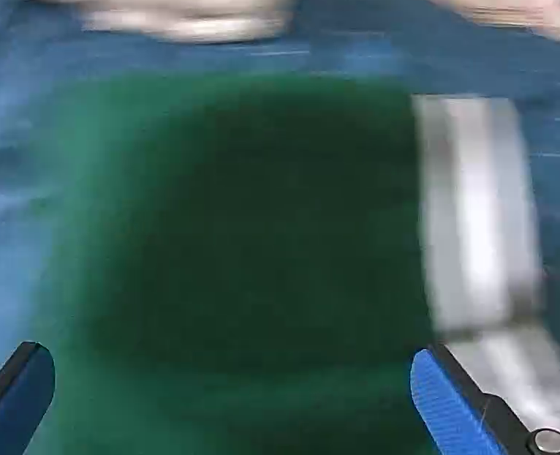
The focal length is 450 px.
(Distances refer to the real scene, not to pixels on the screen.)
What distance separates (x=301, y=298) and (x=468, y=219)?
0.487 ft

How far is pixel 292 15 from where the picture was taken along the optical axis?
437 millimetres

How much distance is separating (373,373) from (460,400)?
0.168 meters

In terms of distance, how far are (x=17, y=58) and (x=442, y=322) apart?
1.506ft

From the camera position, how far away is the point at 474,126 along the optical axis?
36.9 centimetres

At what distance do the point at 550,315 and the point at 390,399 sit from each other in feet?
0.500

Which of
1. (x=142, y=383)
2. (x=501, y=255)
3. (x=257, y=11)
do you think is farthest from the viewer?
(x=257, y=11)

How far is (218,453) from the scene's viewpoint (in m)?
0.216

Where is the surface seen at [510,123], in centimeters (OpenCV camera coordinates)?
(23.0, -9.9, 39.1)

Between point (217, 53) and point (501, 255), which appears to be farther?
point (217, 53)

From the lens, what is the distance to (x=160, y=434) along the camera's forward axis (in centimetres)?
21.6

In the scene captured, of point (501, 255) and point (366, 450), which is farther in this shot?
point (501, 255)

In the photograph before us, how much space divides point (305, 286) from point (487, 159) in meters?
0.207

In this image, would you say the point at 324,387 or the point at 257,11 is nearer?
the point at 324,387

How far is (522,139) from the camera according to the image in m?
0.382

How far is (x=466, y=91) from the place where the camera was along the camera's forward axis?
412 mm

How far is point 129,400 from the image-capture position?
0.222 m

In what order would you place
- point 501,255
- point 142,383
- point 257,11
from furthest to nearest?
point 257,11
point 501,255
point 142,383

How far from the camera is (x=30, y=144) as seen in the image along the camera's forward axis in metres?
0.339

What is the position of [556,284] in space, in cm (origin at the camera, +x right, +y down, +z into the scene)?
(22.2, 4.6, 30.6)

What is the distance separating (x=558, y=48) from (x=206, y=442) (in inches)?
23.19

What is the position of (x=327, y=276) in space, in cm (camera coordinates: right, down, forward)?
(3.0, 3.0, 27.5)

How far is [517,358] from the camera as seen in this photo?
270 millimetres
